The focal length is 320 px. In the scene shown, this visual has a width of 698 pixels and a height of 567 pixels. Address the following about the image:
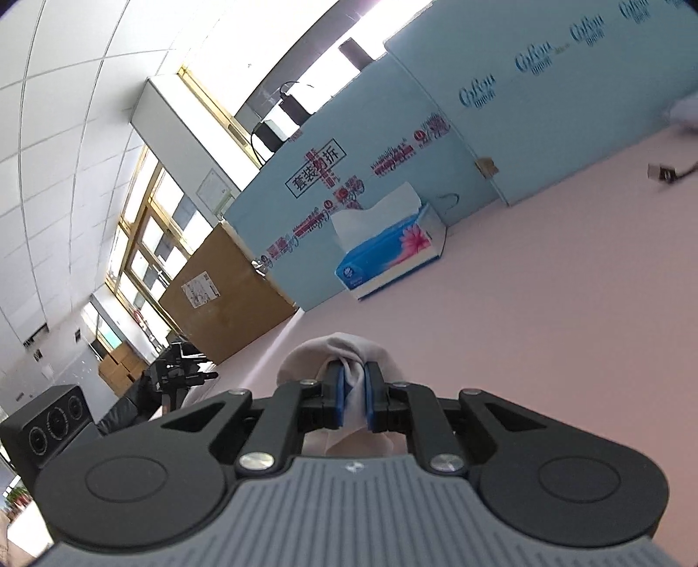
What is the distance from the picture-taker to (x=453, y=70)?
0.319 meters

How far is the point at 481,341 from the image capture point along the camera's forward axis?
0.236 m

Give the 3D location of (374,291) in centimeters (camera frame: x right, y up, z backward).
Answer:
(3.6, -0.4, -51.3)

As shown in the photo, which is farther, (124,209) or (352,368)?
(124,209)

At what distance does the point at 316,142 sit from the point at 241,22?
99.14 inches

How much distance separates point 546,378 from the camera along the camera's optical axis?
0.533 ft

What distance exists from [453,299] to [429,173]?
245mm

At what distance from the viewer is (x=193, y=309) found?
0.870 meters

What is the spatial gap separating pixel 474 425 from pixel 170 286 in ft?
3.179

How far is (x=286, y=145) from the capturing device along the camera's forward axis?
52.7 centimetres

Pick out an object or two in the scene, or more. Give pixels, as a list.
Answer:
- cloth (340, 349)

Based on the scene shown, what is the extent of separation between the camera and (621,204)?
0.214 meters

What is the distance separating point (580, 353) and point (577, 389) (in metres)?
0.026

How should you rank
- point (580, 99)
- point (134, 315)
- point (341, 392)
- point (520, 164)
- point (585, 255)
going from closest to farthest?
point (341, 392) < point (585, 255) < point (580, 99) < point (520, 164) < point (134, 315)

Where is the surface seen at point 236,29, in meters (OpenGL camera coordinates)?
(-0.953, 2.158, -1.920)

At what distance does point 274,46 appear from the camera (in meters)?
2.186

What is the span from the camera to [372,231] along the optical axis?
0.505m

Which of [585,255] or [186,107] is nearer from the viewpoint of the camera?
[585,255]
